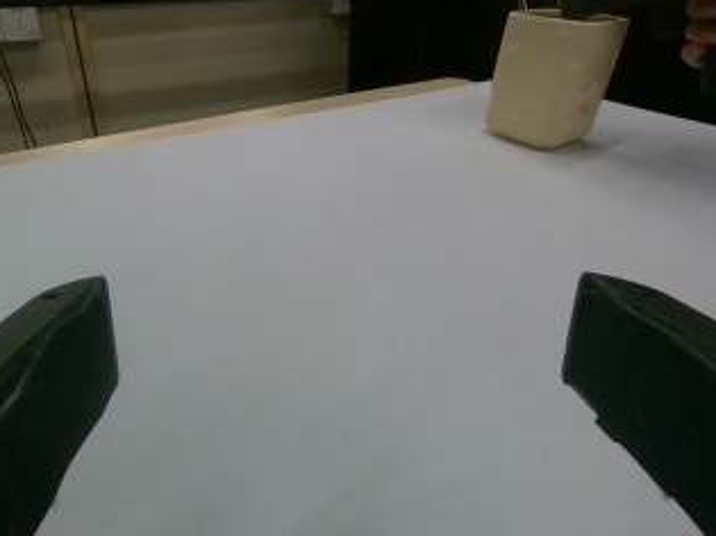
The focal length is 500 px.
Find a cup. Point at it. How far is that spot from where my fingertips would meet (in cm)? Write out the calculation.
Where the fingertips would meet: pixel (333, 296), depth ≈ 11.4 cm
Cup: pixel (558, 53), depth ≈ 40.8 cm
Forward = object depth − fingertip depth = 40.8 − 11.4 = 29.4 cm
Right of the fingertips ≈ 21.2 cm
Down from the fingertips ≈ -18.3 cm
Straight-line distance = √(forward² + right² + down²) = √(29.4² + 21.2² + (-18.3)²) = 40.6 cm
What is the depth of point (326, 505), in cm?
16.7
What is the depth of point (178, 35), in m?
1.472
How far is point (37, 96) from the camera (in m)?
1.313
